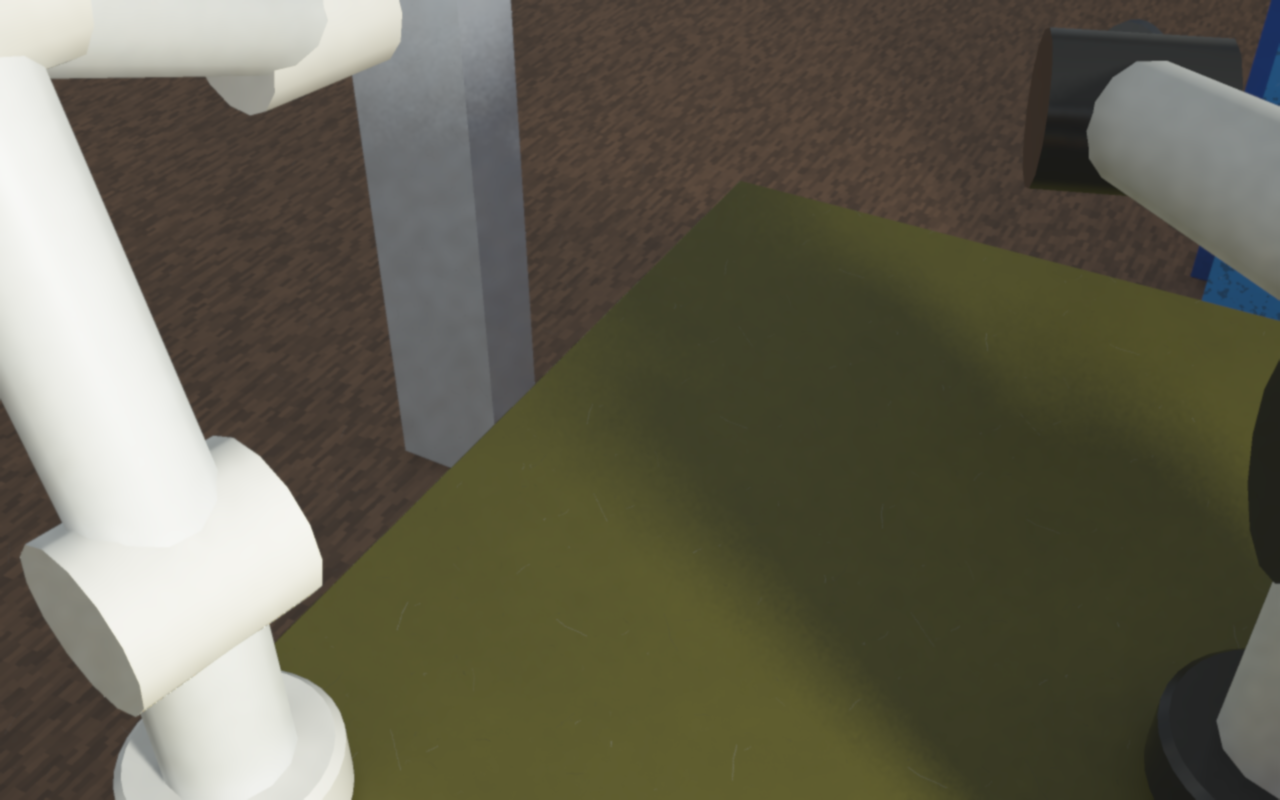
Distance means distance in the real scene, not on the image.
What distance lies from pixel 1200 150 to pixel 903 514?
257mm

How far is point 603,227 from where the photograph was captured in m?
2.452

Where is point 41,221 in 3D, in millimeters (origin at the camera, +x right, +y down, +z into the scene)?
(-192, -57, 434)

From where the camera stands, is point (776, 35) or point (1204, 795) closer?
point (1204, 795)

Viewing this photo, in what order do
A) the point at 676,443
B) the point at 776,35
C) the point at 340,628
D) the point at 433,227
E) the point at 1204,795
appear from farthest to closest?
1. the point at 776,35
2. the point at 433,227
3. the point at 676,443
4. the point at 340,628
5. the point at 1204,795

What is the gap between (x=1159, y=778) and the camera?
1.949 ft

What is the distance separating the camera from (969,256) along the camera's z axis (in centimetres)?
96.3

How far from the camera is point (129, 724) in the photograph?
1.575m

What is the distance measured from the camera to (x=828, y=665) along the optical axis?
66.7 centimetres

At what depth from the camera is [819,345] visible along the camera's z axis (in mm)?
879

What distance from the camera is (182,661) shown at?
0.488 m

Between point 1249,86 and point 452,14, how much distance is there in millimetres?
1304

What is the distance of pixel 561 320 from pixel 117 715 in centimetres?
94.0

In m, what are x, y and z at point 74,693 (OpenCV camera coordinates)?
(-0.672, 0.349, 1.611)

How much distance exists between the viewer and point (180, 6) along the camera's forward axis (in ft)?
1.731

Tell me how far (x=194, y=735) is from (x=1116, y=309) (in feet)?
2.135

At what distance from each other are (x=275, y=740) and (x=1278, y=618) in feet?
1.337

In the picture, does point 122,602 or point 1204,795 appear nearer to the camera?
point 122,602

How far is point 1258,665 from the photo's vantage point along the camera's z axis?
1.807 ft

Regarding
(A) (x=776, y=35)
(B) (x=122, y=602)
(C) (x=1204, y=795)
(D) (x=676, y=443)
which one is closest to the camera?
(B) (x=122, y=602)

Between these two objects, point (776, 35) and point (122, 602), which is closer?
point (122, 602)

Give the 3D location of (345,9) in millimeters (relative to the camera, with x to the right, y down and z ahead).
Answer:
(-145, -193, 670)

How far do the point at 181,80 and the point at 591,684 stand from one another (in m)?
2.618
